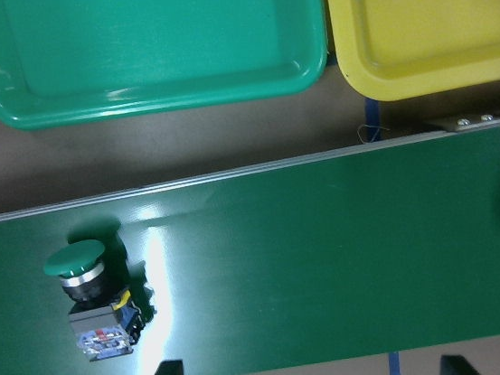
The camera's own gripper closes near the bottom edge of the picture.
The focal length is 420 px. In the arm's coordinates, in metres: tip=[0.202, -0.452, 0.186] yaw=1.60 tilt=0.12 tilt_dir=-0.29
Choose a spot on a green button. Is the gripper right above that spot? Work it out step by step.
Green button: at (79, 257)
Going straight down, the gripper lands at: (303, 256)
Gap right in the picture ≈ -0.145 m
Gap up in the picture ≈ 0.009 m
Picture right, in the arm's axes = (cos(yaw), sin(yaw)) = (cos(1.60), sin(1.60)) = (-0.029, 1.000)
Picture up, in the arm's axes = (-sin(yaw), cos(yaw)) = (-1.000, -0.029)
Move = gap right × picture right + gap up × picture up = -0.145 × (-0.029, 1.000) + 0.009 × (-1.000, -0.029) = (-0.005, -0.145) m
Target = tip + move = (0.202, -0.452) + (-0.005, -0.145) = (0.197, -0.597) m
Length of the move = √((-0.005)² + (-0.145)²) = 0.145 m
Lined up (within 0.02 m)? 0.145 ≥ 0.02, so no
